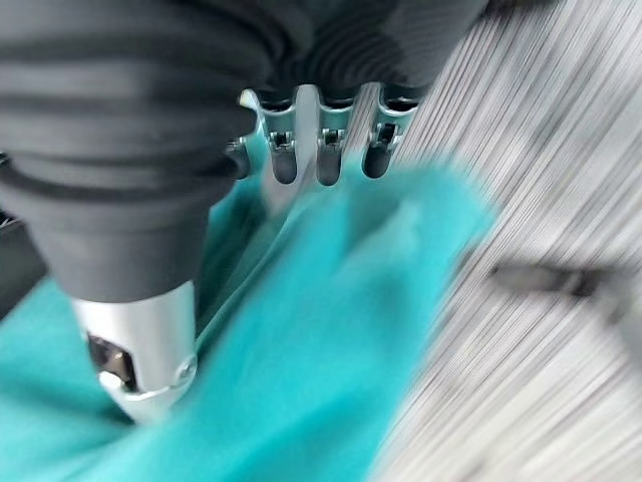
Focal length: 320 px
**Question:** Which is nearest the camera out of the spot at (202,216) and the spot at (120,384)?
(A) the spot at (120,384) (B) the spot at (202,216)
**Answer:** (B) the spot at (202,216)

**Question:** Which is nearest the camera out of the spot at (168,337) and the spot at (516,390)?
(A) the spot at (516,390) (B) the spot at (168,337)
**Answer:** (B) the spot at (168,337)

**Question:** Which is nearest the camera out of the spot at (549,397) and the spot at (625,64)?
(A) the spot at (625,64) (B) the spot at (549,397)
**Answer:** (A) the spot at (625,64)

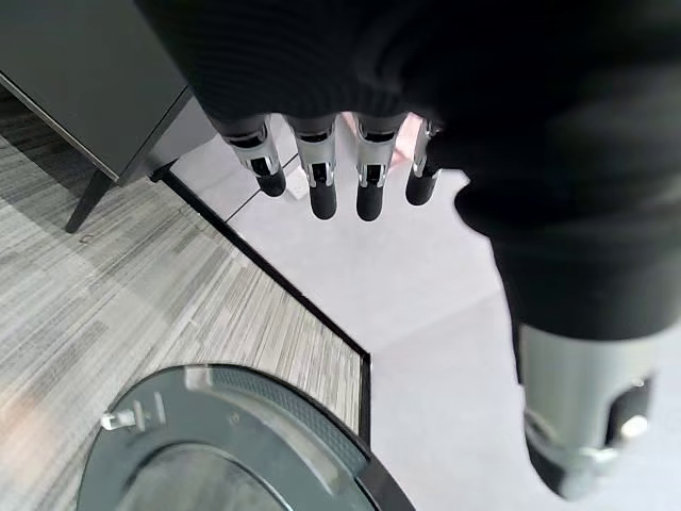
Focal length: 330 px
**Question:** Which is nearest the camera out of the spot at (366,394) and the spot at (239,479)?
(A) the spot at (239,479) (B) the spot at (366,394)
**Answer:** (A) the spot at (239,479)

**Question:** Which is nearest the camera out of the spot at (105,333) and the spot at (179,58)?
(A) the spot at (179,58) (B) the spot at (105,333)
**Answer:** (A) the spot at (179,58)

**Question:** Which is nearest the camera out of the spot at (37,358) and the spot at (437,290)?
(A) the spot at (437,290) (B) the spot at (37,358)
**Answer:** (B) the spot at (37,358)

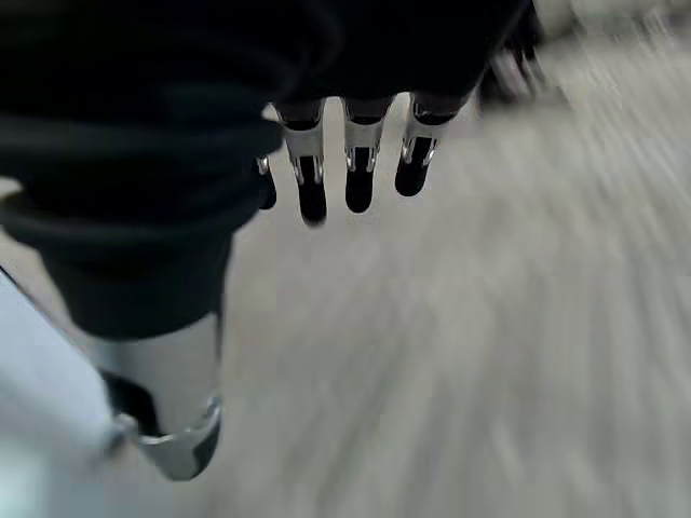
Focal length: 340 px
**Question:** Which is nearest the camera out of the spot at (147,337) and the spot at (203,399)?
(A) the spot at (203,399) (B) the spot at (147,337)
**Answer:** (B) the spot at (147,337)

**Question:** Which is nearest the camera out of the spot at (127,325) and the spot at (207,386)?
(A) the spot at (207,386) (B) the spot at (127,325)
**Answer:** (B) the spot at (127,325)

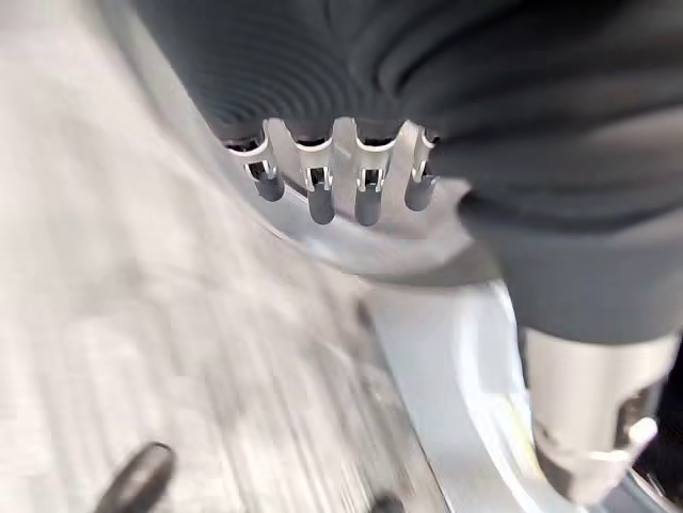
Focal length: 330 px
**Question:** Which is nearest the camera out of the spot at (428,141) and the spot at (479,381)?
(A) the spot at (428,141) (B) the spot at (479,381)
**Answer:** (A) the spot at (428,141)

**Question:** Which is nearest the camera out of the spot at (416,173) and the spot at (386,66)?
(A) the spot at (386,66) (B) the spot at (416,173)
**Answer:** (A) the spot at (386,66)

